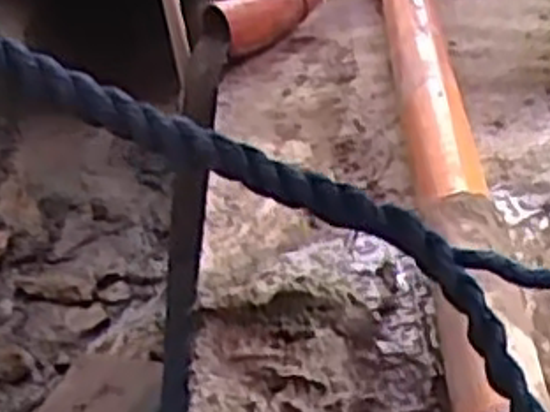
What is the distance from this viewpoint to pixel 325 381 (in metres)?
0.959

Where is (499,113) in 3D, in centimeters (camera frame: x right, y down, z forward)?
(32.0, -13.2, 147.3)

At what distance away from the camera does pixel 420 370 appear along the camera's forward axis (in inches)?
38.05

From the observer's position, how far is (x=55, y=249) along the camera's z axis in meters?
2.023

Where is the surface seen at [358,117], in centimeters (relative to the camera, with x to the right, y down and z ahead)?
(11.8, -12.2, 145.5)

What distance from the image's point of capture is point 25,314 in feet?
6.229

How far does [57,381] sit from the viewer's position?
1.786 m

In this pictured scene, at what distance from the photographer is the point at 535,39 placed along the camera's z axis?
1.712 meters

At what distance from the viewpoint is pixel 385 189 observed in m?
1.286

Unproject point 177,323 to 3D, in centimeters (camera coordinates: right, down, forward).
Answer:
(-14.8, 18.4, 166.8)

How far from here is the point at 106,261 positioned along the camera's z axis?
204.0cm

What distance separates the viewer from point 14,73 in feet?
1.443
